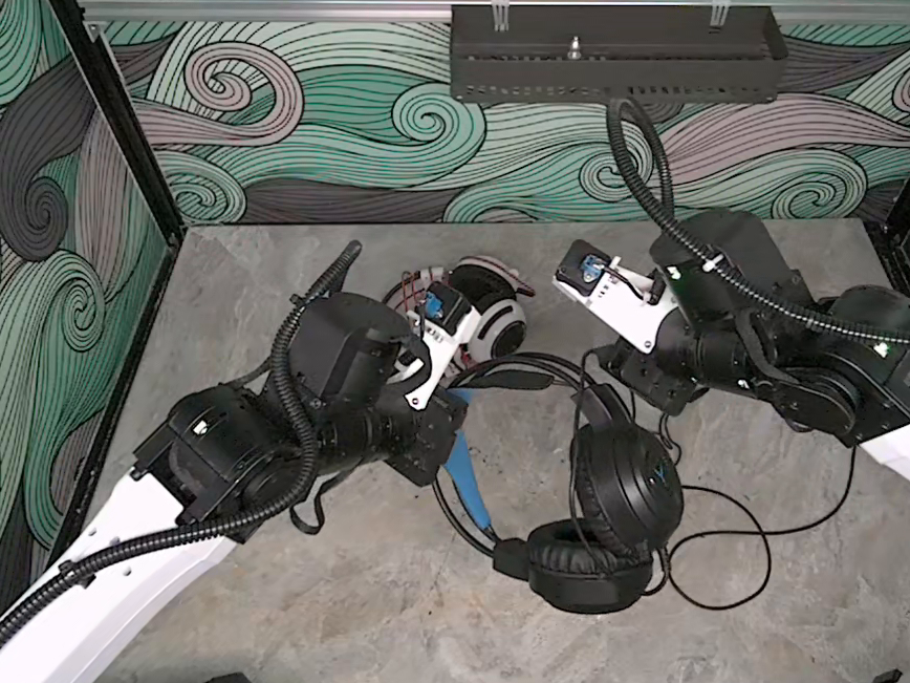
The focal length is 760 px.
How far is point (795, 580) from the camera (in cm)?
87.8
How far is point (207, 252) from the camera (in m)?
1.220
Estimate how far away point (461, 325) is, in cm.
59.9
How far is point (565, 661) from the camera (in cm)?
81.8
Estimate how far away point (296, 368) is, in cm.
48.3
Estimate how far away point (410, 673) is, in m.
0.811
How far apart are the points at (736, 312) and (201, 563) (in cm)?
35.0
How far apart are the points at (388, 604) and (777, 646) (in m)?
0.429
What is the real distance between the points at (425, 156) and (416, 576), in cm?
62.1
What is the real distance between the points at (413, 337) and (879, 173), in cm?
100.0
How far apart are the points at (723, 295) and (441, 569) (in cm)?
56.4
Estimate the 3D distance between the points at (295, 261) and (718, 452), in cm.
69.8
